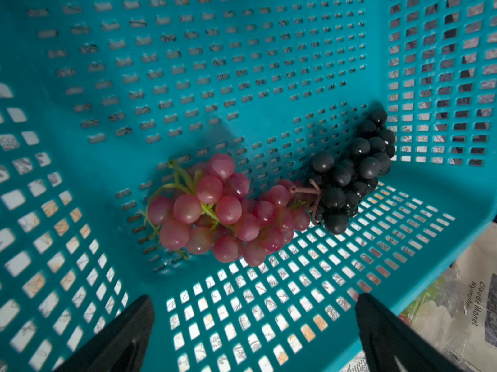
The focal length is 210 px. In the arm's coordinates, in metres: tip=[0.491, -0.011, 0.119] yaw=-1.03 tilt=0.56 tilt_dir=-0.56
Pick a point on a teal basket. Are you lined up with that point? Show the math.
Teal basket: at (96, 89)
Going straight down, the gripper lands at: (207, 241)
Error right in the image ≈ -0.055 m
Error up in the image ≈ 0.095 m
Image right, in the arm's axes = (cos(yaw), sin(yaw)) = (cos(-1.03), sin(-1.03)) = (0.515, -0.857)
Image up, in the arm's axes = (-sin(yaw), cos(yaw)) = (0.857, 0.515)
Move = error right × image right + error up × image up = -0.055 × (0.515, -0.857) + 0.095 × (0.857, 0.515) = (0.053, 0.096) m
Goal = tip + move = (0.491, -0.011) + (0.053, 0.096) = (0.544, 0.085) m
Length of the move = √(0.053² + 0.096²) = 0.110 m
Lined up (within 0.02 m)? 0.110 ≥ 0.02, so no
